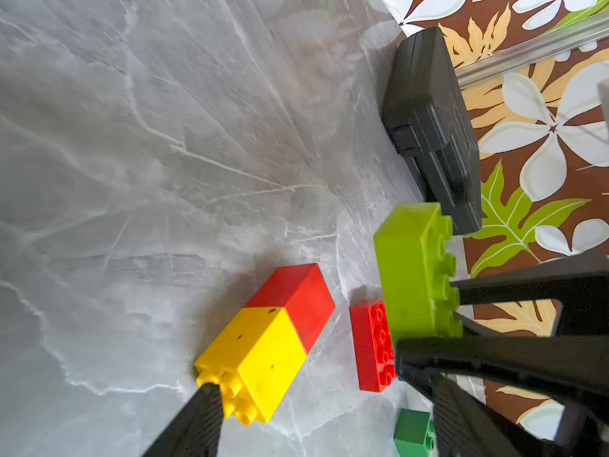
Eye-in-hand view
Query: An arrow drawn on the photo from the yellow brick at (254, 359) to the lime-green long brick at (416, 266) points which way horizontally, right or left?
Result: right
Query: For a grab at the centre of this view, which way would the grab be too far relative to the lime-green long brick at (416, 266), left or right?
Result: left
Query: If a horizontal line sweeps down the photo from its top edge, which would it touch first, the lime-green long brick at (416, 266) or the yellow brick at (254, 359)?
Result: the lime-green long brick
